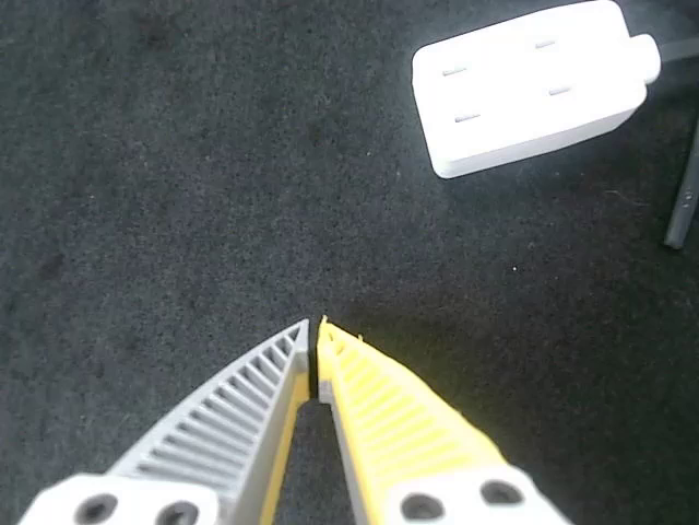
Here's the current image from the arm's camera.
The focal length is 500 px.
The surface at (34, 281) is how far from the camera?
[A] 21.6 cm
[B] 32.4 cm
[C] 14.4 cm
C
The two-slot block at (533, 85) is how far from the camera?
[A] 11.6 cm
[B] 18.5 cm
A
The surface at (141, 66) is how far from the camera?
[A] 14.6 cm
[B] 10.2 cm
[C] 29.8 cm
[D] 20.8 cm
A
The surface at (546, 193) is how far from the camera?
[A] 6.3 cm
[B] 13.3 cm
B
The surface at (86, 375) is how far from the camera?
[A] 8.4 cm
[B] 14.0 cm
B
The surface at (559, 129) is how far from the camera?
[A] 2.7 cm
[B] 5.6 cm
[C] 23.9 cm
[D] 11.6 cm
D
